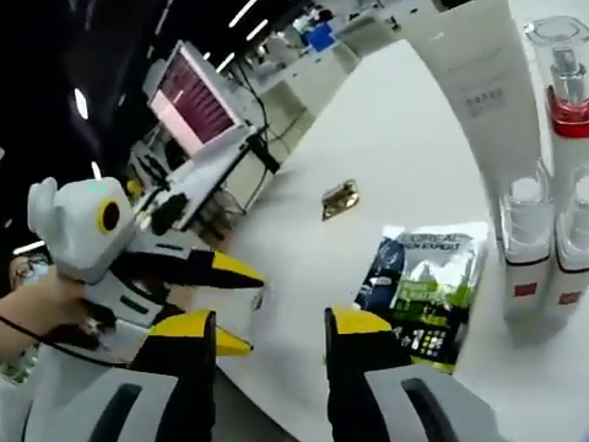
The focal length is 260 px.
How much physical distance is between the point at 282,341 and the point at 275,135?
361.3 cm

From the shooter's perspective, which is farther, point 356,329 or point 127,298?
point 127,298

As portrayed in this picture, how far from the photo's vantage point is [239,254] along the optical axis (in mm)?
478

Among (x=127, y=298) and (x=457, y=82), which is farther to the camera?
(x=127, y=298)

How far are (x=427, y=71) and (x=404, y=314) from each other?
1.813ft

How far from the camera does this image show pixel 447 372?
0.14 metres

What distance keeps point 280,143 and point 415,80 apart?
10.282 feet

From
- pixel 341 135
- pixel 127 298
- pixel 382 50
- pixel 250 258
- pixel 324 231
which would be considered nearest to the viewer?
pixel 127 298

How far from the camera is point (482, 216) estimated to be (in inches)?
8.10

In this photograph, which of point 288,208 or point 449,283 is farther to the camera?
point 288,208

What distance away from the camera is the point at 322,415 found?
7.04 inches

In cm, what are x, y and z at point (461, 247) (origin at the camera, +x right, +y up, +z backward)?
(15.4, -2.7, -20.3)

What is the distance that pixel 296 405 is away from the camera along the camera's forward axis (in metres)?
0.20

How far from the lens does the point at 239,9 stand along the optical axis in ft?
12.37

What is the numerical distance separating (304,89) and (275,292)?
2.80 m

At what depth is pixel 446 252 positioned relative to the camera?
21.3 centimetres

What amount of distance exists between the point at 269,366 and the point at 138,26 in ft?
1.93

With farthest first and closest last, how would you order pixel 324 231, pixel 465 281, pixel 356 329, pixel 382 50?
pixel 382 50, pixel 324 231, pixel 465 281, pixel 356 329

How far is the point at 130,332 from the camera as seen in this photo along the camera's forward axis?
0.15 metres

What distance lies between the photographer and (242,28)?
13.961ft

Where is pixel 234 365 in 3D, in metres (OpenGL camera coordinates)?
(-0.069, -0.182, -0.284)

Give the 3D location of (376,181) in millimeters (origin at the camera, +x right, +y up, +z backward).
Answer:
(120, 56, -364)

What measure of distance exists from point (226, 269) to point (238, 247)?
28.8 cm
